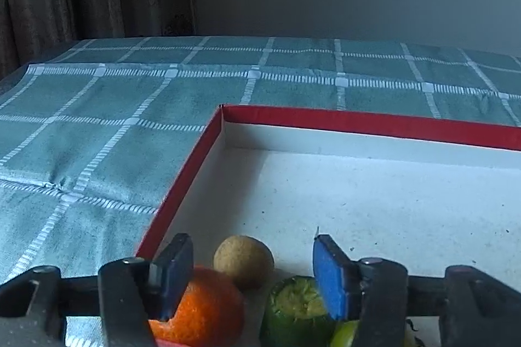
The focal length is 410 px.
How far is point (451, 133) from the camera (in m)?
0.270
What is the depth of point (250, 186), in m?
0.262
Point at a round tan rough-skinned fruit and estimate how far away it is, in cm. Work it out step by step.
Location: (245, 259)
Opposite edges: (222, 242), (267, 278)
Apparent size = sqrt((267 - 222)^2 + (278 - 242)^2) = 58 px
True size: about 2.7 cm
Distance from the camera = focal length * true size / apparent size = 410 * 2.7 / 58 = 19.1 cm
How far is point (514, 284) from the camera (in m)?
0.183
